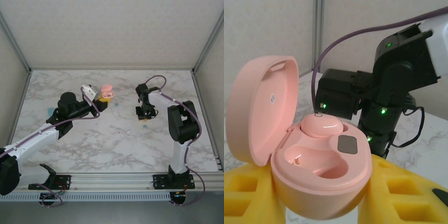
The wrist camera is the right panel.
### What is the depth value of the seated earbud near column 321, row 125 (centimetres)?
Close to 9.3 cm.

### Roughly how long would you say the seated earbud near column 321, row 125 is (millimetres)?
That's around 21 mm.

